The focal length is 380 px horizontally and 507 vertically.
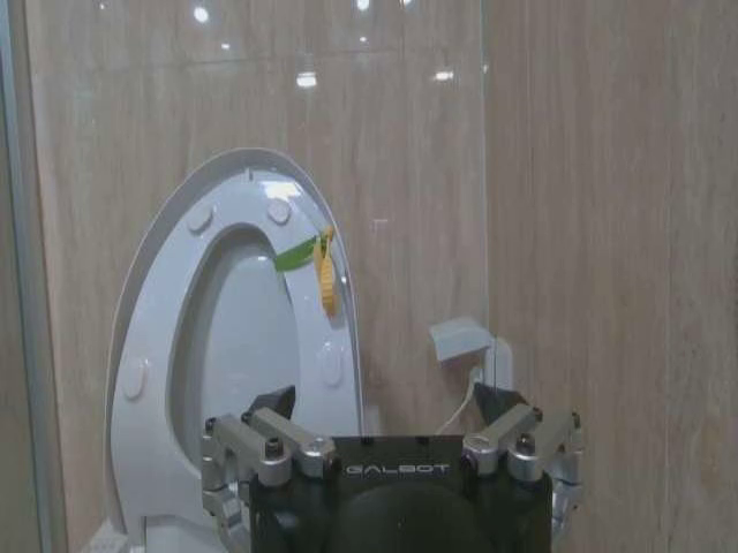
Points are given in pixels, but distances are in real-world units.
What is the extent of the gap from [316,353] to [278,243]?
152 millimetres

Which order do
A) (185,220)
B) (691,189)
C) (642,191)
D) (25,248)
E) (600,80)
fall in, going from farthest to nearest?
(25,248) → (185,220) → (600,80) → (642,191) → (691,189)

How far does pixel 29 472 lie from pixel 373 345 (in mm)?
842

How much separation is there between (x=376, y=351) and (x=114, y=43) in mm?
833

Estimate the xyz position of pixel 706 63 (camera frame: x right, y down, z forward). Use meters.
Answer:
(0.293, -0.144, 0.323)

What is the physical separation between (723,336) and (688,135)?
0.14m

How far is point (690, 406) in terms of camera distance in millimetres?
360

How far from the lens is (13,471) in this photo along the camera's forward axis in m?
0.83

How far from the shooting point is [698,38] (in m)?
0.33

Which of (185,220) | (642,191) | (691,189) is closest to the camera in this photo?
(691,189)

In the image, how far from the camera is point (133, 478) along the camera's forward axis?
1.769ft

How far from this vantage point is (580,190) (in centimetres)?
53.8

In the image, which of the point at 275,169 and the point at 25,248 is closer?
the point at 275,169

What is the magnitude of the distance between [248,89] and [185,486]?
0.67 metres

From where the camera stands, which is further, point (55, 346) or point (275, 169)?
point (55, 346)

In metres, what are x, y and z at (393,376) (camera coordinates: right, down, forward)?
(0.048, 0.170, 0.886)

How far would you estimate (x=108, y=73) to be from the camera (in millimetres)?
872

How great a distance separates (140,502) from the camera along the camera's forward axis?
0.54 meters

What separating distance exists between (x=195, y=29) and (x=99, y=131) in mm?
297

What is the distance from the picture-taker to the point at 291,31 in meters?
0.88

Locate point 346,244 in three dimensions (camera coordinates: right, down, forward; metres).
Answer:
(-0.065, -0.066, 0.890)

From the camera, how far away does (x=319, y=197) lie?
2.032 ft

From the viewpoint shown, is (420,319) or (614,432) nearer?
(614,432)
